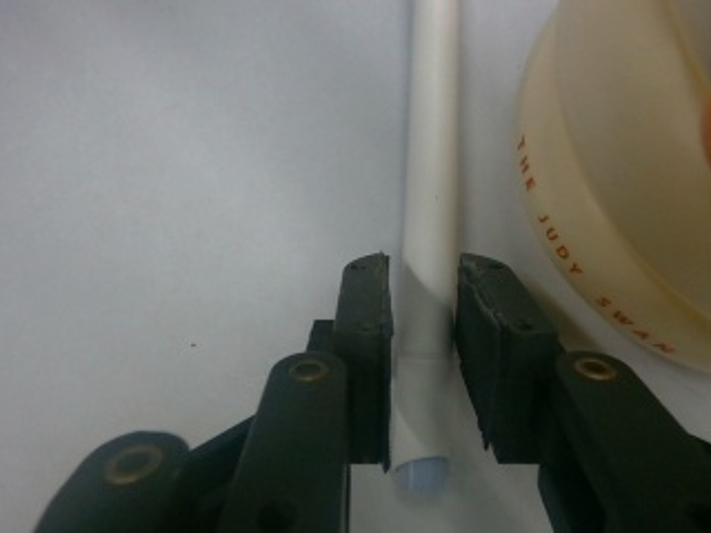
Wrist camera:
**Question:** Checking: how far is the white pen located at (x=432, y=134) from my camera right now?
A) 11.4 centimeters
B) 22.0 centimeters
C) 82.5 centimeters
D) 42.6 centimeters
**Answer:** A

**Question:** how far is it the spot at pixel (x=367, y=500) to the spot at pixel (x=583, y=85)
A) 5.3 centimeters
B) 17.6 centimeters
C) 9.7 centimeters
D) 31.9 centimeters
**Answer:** C

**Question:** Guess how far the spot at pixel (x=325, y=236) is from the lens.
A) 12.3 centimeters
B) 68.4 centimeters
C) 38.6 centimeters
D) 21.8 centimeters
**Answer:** A

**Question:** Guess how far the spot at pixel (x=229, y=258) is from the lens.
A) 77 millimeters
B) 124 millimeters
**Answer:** B

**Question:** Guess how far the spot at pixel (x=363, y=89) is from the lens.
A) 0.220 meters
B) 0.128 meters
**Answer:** B

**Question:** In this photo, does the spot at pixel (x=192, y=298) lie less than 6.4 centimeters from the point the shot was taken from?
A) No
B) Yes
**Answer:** A

